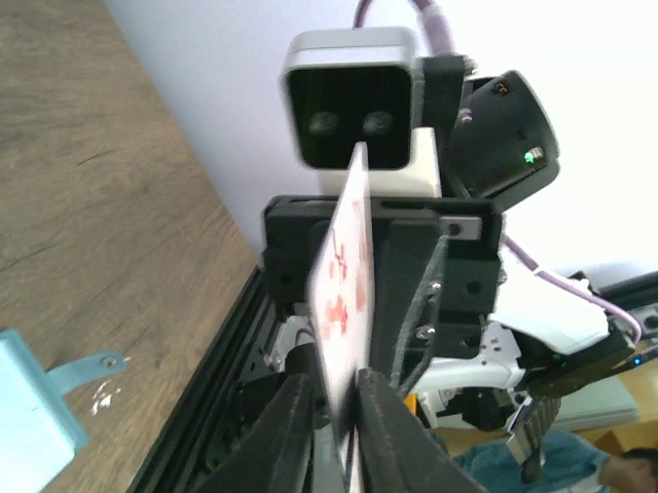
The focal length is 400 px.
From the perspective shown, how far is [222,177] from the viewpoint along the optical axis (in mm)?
704

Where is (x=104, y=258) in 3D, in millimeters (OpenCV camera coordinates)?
(-226, 8, 395)

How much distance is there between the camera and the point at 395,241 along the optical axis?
143 mm

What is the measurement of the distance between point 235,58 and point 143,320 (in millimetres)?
430

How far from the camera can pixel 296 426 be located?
6.7cm

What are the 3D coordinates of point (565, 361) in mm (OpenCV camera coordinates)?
(237, 113, 405)

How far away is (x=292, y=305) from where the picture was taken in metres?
0.191

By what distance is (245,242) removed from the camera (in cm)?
68.4

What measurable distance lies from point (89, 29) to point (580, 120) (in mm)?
697

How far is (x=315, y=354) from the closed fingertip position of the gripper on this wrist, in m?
0.367

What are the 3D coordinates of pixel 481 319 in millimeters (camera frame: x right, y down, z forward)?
(65, 31, 176)

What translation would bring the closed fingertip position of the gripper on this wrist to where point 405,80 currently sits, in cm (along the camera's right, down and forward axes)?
(2.1, -8.6, 2.5)

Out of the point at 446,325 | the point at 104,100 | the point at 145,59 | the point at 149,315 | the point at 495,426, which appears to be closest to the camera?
the point at 446,325

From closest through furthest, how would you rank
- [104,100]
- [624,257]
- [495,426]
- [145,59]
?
[104,100]
[145,59]
[624,257]
[495,426]

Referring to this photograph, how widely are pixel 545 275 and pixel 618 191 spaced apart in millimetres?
437

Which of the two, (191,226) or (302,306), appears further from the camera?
(191,226)

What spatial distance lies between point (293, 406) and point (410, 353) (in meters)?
0.092

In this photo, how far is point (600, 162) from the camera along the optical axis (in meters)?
0.635

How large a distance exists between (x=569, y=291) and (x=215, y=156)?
565mm

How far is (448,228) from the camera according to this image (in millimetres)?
167

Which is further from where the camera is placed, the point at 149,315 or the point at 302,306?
the point at 149,315

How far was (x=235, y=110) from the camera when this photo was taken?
0.655 meters

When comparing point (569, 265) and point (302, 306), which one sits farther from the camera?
point (569, 265)

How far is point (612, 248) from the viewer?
704 mm

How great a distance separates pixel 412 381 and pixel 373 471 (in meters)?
0.099

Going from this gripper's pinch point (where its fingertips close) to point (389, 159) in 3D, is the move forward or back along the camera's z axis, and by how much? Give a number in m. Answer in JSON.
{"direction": "forward", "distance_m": 0.050}

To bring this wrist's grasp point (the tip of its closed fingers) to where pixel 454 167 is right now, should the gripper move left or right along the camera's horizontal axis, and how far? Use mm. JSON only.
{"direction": "right", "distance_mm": 65}
